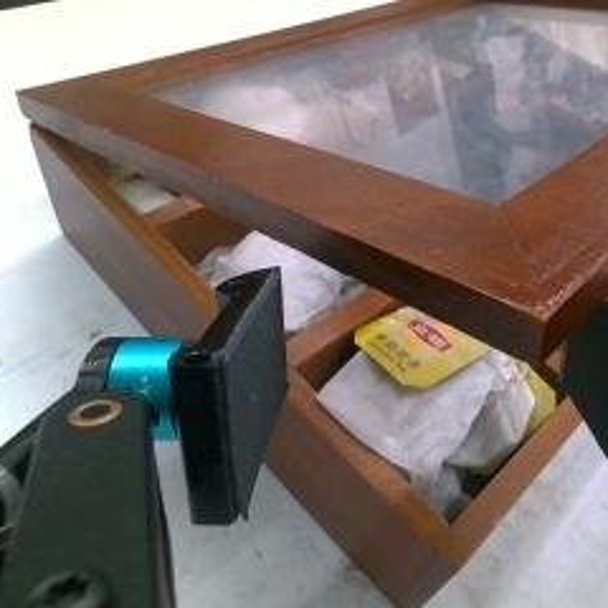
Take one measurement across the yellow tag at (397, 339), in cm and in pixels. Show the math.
Actual span ≈ 2.8 cm
Opposite edges: (365, 324), (454, 368)
Span in the image = √((454 - 365)² + (368 - 324)²) = 99 px
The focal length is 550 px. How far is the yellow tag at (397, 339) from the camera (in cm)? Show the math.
Distance from the camera = focal length · actual span / span in the image = 550 · 2.8 / 99 = 15.6 cm
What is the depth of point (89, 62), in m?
0.312
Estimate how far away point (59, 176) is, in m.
0.187
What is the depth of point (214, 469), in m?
0.074
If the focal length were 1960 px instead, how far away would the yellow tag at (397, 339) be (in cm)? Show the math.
Distance from the camera = focal length · actual span / span in the image = 1960 · 2.8 / 99 = 55.4 cm
